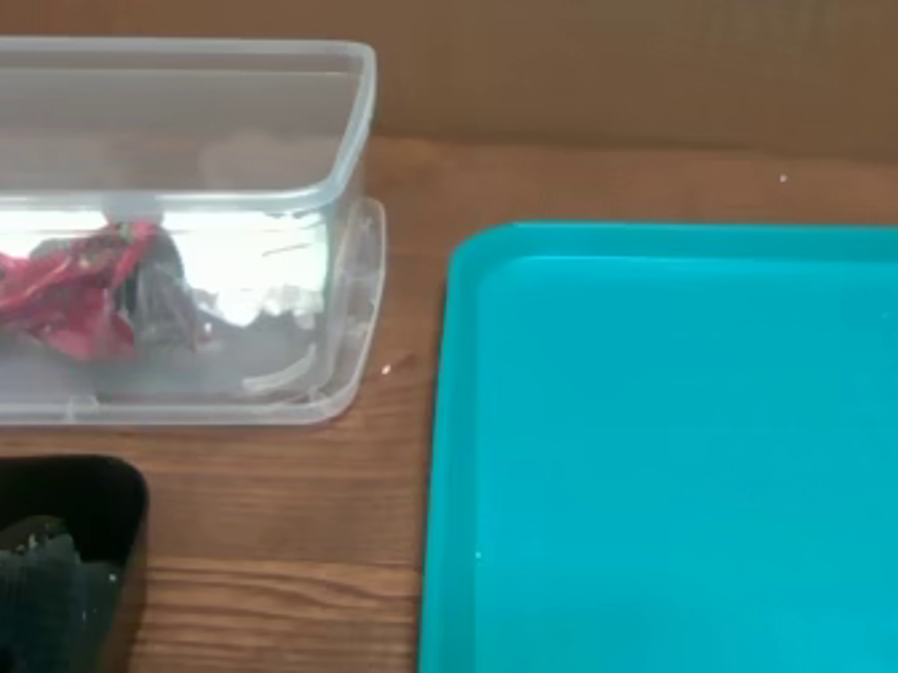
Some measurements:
> How far does the arm still need to advance before the fingertips are even with the teal tray @ (x=749, y=401), in centimeters? Round it.
Approximately 24 cm.
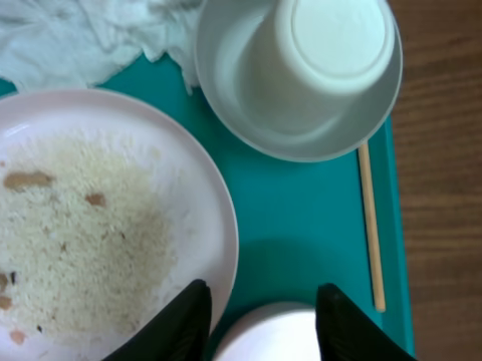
> How far does the arm still need to advance before the fingertips are even with the thin wooden stick @ (x=379, y=305), in centimeters? Round it.
Approximately 10 cm.
